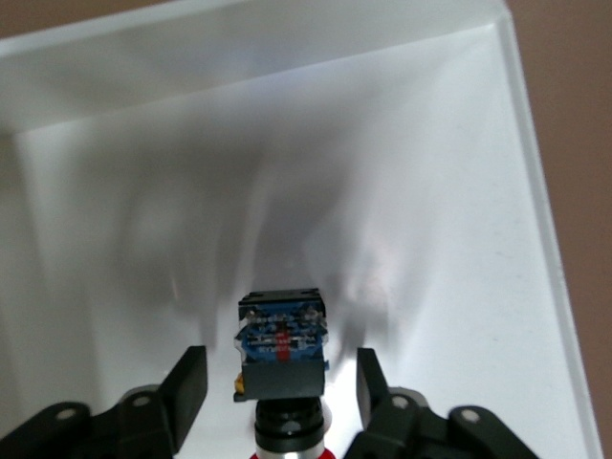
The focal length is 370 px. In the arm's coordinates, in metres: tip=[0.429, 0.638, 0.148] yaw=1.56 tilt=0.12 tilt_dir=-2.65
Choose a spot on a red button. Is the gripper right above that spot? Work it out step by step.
Red button: pixel (283, 349)
Spot straight below the gripper: (284, 365)
Offset right in the image ~ 0.003 m
Offset up in the image ~ 0.015 m
Image right, in the arm's axes = (cos(yaw), sin(yaw)) = (cos(1.56), sin(1.56)) = (0.011, 1.000)
Image up, in the arm's axes = (-sin(yaw), cos(yaw)) = (-1.000, 0.011)
Move = offset right * image right + offset up * image up = 0.003 * (0.011, 1.000) + 0.015 * (-1.000, 0.011) = (-0.015, 0.003) m
New position = tip + move = (0.429, 0.638) + (-0.015, 0.003) = (0.414, 0.641) m
Distance to move = sqrt((-0.015)**2 + 0.003**2) = 0.015 m
Lined up (within 0.02 m)? 0.015 < 0.02, so yes
